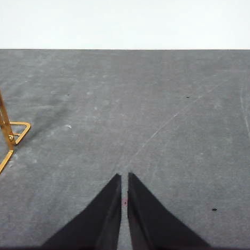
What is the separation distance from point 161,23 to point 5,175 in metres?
0.545

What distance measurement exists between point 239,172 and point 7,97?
409 mm

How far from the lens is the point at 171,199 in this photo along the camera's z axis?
25.5 cm

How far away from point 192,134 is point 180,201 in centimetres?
12.2

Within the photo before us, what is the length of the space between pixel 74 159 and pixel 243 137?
23.5cm

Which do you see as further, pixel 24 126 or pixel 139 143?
pixel 24 126

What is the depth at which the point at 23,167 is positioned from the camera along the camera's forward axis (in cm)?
29.9

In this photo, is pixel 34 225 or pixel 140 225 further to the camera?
pixel 34 225

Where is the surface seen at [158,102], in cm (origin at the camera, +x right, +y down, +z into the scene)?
(5.9, -4.1, 43.2)

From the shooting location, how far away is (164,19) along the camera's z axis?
0.642 m

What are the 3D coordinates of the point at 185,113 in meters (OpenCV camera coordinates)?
(0.100, -0.019, 0.399)

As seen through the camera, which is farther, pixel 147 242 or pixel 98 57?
pixel 98 57

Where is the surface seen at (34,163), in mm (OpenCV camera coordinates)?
(-114, 49, 304)

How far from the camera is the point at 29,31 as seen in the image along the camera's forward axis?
2.230 ft

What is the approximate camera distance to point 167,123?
37.4cm

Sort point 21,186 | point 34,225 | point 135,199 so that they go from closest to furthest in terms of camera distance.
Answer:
point 135,199 → point 34,225 → point 21,186

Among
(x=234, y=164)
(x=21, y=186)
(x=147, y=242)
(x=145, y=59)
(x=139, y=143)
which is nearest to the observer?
(x=147, y=242)

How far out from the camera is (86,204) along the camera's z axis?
25.2 cm

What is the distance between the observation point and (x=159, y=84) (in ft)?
1.616

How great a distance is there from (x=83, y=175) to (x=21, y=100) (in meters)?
0.234

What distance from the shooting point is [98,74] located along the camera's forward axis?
21.30 inches

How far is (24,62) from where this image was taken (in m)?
0.614

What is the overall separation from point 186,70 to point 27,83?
1.148 ft
